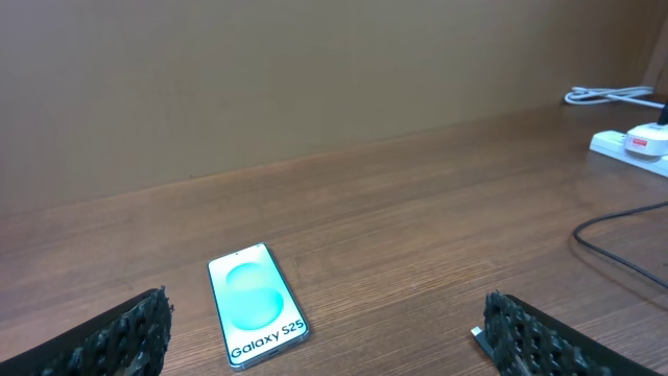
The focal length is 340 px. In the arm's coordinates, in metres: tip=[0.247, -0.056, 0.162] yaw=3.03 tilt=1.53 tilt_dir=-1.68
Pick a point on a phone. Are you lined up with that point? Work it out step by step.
Phone: at (263, 322)
Where the gripper would land, going straight down: below the picture
Offset right in the picture ≈ -0.078 m
Offset up in the picture ≈ 0.140 m
Picture right, in the arm's axes = (cos(yaw), sin(yaw)) = (cos(3.03), sin(3.03)) = (-0.994, 0.111)
Picture up, in the arm's axes = (-sin(yaw), cos(yaw)) = (-0.111, -0.994)
Move = offset right * picture right + offset up * picture up = -0.078 * (-0.994, 0.111) + 0.140 * (-0.111, -0.994) = (0.062, -0.148) m
Goal = tip + move = (0.247, -0.056) + (0.062, -0.148) = (0.309, -0.204) m
Length of the move = sqrt(0.062^2 + (-0.148)^2) = 0.160 m
Lined up (within 0.02 m)? 0.160 >= 0.02, so no
